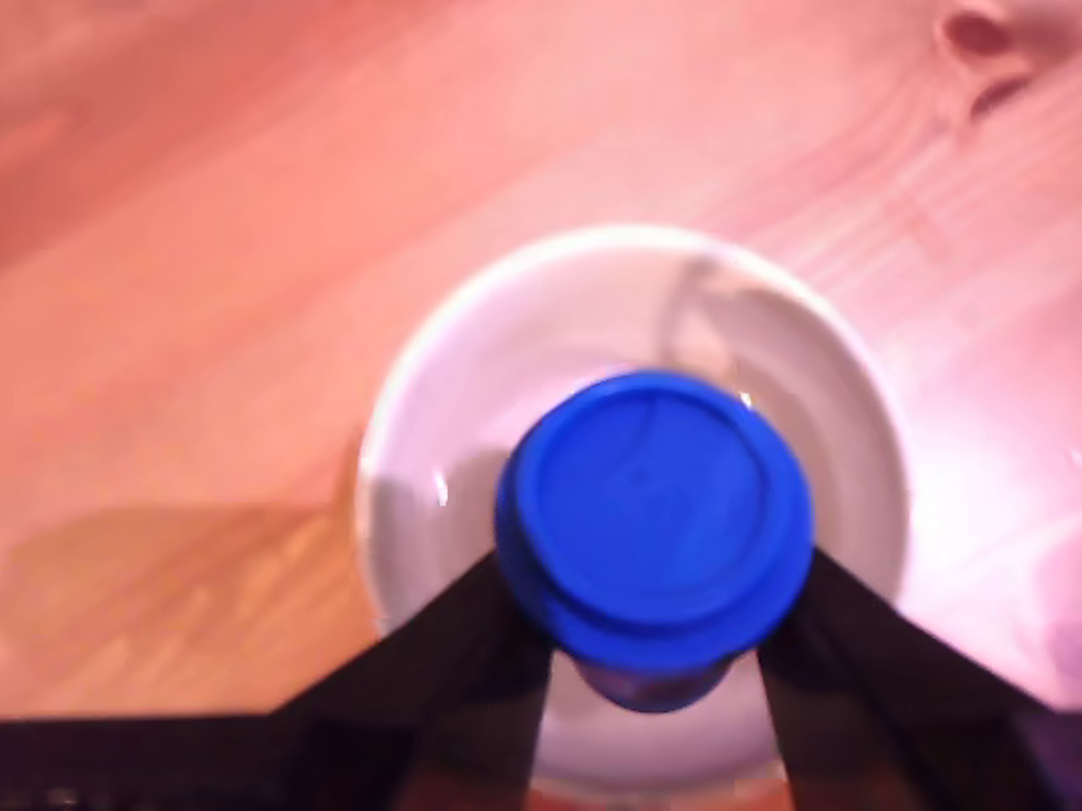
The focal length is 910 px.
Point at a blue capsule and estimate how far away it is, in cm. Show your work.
Position in the image: (655, 524)
Opposite edges: (545, 632), (764, 420)
Span in the image = √((764 - 545)² + (632 - 420)²) = 305 px
True span ≈ 3.1 cm
Distance = focal length × true span / span in the image = 910 × 3.1 / 305 = 9.2 cm
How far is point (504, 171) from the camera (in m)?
0.22
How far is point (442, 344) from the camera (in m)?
0.14
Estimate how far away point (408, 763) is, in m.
0.07
